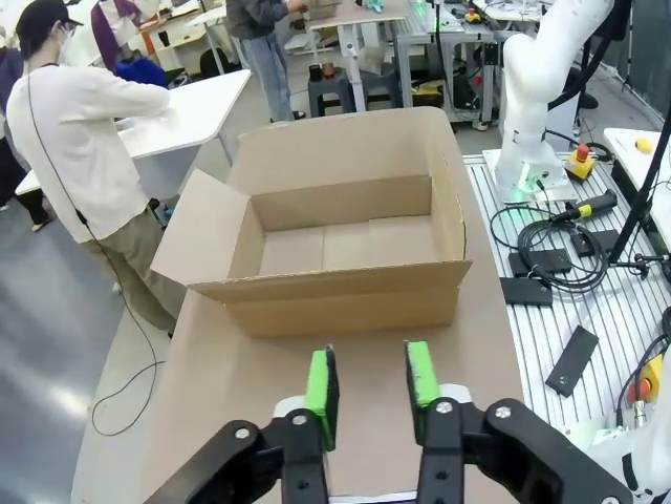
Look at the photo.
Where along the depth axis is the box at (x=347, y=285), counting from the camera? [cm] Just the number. 49.0
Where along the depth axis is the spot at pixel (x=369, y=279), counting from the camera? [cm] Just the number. 47.9
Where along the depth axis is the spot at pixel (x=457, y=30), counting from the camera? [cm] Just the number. 190.1
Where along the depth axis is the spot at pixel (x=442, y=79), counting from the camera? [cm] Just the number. 275.0
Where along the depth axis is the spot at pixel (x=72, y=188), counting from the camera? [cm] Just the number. 94.7
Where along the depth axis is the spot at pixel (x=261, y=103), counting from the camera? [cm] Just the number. 322.4
